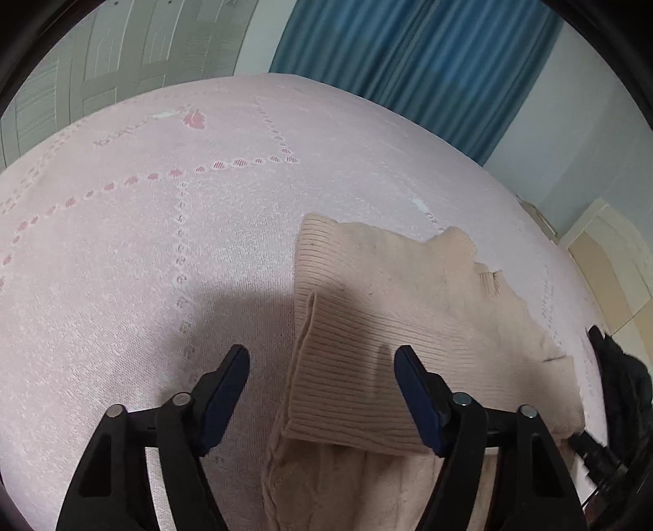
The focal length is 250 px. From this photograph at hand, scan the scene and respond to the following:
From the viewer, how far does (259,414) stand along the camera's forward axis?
4.28 inches

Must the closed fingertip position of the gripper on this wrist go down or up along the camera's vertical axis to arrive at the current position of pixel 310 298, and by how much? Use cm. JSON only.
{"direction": "up", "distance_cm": 2.7}

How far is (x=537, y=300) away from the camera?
1.088 feet

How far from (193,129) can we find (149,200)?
0.180 m

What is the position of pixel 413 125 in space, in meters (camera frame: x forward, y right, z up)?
(1.000, 0.444, 0.777)

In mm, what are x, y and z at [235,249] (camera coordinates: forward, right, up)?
(166, -61, 23)

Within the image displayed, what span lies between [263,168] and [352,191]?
103mm

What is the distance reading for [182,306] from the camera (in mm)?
127

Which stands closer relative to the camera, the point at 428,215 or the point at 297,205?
the point at 297,205

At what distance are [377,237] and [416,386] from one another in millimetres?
149

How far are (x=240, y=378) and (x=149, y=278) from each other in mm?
91

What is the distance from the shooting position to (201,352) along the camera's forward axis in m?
0.117

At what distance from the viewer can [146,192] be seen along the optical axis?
0.169 m

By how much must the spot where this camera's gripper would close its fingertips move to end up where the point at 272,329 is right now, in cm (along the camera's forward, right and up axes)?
(1.0, -2.9, 0.8)

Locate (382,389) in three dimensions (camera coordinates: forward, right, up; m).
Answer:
(0.116, 0.030, -0.053)

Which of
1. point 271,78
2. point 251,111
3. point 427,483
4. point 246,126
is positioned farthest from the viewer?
point 271,78

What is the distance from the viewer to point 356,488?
0.093 m

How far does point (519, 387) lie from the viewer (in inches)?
6.67

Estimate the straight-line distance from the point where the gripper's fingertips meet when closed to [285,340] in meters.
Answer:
0.023

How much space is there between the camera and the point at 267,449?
0.099 m

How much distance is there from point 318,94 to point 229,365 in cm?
91.0

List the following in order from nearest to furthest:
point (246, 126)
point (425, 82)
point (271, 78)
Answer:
point (246, 126), point (271, 78), point (425, 82)

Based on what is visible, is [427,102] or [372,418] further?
[427,102]

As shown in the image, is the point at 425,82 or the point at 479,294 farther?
the point at 425,82

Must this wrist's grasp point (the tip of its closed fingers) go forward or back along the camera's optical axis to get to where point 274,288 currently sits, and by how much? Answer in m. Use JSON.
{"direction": "forward", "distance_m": 0.027}

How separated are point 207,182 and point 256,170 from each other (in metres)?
0.058

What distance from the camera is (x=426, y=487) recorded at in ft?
0.320
